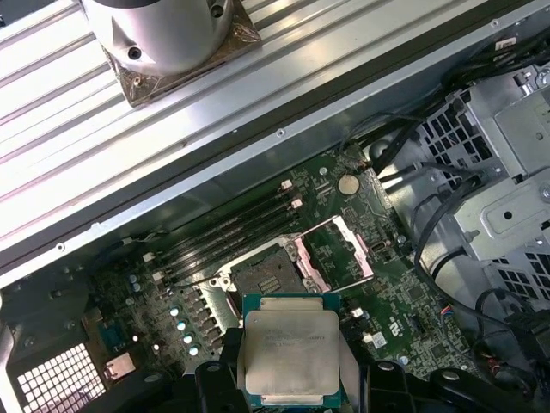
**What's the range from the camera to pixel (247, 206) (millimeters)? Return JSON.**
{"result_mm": 336}

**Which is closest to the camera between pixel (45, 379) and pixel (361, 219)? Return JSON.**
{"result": "pixel (45, 379)"}

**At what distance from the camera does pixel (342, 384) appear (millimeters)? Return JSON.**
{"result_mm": 142}

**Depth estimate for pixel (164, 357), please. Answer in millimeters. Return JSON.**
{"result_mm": 327}

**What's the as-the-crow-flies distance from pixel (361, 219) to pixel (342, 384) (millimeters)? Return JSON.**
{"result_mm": 210}

